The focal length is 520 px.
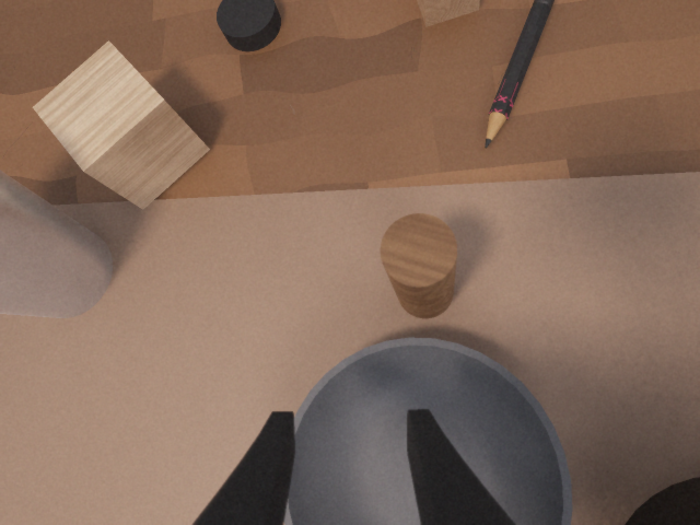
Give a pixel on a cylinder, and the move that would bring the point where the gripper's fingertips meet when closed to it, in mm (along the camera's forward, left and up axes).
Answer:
[420,264], offset (22, -23, 48)

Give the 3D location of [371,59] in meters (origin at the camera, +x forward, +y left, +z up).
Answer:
(0.276, -0.011, 0.108)

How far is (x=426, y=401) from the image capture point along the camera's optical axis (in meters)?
0.22

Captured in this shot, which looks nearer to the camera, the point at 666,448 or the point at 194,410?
the point at 666,448

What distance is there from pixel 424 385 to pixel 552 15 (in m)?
0.20

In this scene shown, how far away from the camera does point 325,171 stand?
0.26m

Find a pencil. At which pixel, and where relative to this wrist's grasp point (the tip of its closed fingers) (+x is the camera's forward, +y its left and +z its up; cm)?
[517,67], offset (10.1, -8.1, 14.3)

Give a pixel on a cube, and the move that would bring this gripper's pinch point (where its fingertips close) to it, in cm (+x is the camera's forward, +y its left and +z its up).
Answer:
(120, 128), offset (8.2, 10.3, 10.8)

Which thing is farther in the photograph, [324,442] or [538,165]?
[538,165]

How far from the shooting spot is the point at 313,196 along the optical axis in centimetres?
25.9

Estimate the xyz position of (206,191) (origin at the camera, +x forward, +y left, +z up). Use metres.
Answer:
(0.273, 0.076, 0.037)

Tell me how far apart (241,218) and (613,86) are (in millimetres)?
193

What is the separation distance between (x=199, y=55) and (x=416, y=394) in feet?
0.73

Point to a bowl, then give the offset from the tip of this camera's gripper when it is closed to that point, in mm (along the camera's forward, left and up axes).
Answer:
(371, 436), offset (72, -9, -26)

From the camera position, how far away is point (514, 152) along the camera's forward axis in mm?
249

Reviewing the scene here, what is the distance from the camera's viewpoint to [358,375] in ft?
0.70

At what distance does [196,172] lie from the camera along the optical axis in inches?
10.90

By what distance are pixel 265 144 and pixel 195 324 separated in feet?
0.33

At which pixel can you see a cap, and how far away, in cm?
(248, 23), 28.1 cm

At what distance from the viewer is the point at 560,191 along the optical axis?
0.24 m

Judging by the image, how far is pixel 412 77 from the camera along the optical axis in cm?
26.9

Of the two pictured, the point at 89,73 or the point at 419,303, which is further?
the point at 89,73
